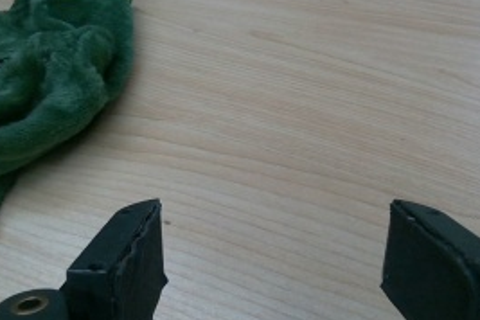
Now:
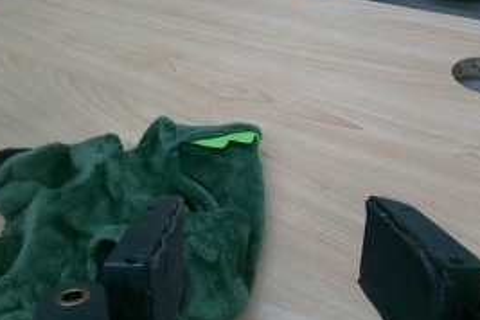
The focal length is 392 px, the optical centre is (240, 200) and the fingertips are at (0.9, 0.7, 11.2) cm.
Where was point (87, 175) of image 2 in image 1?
out of view
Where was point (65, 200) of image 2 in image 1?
out of view
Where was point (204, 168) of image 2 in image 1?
[70, 8]
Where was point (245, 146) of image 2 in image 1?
out of view
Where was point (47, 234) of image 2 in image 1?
out of view
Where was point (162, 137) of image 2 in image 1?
out of view
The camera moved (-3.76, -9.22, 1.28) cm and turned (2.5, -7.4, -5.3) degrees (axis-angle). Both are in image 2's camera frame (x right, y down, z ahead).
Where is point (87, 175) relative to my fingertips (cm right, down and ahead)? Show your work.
Match in image 1: out of view, so can't triangulate
Depth by eye ~ 24.1 cm
Right of the camera = (x - centre x) * depth / focal length = (87 - 240) * 24.1 / 392 = -9.4 cm
Down from the camera = (y - centre y) * depth / focal length = (175 - 200) * 24.1 / 392 = -1.5 cm
From the fingertips = (right, down, depth) - fingertips = (-9.4, -1.5, 24.1) - (0.9, 0.7, 11.2) = (-10.3, -2.2, 12.9) cm
Between the fingers? no
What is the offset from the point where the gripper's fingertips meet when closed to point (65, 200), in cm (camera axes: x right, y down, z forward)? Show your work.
Match in image 1: out of view, so can't triangulate
Depth by eye ~ 22.1 cm
Right of the camera = (x - centre x) * depth / focal length = (65 - 240) * 22.1 / 392 = -9.9 cm
Down from the camera = (y - centre y) * depth / focal length = (200 - 200) * 22.1 / 392 = 0.0 cm
From the fingertips = (right, down, depth) - fingertips = (-9.9, 0.0, 22.1) - (0.9, 0.7, 11.2) = (-10.8, -0.7, 10.9) cm
Between the fingers? no
